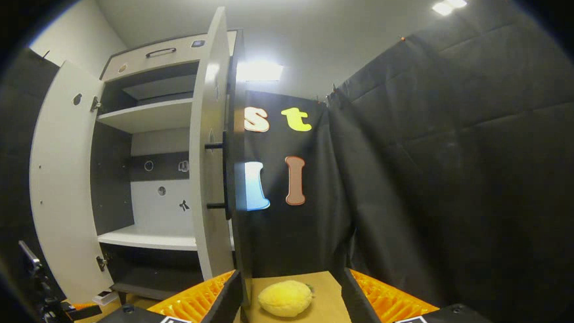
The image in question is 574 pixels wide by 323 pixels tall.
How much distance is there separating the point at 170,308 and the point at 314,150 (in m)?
1.323

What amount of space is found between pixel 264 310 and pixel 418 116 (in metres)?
1.090

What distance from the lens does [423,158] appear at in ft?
2.453

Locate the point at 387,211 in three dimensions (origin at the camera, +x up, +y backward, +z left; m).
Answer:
(-0.280, -0.946, -0.516)

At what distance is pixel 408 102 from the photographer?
81.2 cm

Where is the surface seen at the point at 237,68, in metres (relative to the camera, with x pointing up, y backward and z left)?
(0.306, -0.536, 0.141)

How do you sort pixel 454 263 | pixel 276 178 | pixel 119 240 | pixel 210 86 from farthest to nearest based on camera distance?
pixel 276 178, pixel 454 263, pixel 119 240, pixel 210 86

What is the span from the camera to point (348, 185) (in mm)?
1206

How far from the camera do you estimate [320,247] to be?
1138 millimetres

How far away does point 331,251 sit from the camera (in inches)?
45.01

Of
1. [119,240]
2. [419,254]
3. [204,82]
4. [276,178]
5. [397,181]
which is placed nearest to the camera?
[204,82]

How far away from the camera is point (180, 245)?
0.493 m

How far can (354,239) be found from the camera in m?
1.140

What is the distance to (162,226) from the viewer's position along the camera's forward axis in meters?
0.705

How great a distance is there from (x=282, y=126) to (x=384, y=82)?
69.4 centimetres

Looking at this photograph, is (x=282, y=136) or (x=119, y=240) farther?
(x=282, y=136)

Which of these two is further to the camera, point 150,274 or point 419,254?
point 419,254

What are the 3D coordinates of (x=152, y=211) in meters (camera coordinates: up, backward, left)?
(-0.214, -0.707, 0.555)

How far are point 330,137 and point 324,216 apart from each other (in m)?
0.621

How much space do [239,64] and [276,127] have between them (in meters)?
0.738

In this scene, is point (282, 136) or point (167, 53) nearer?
point (167, 53)

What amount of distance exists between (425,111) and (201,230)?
36.06 inches

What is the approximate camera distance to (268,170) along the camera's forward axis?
45.02 inches
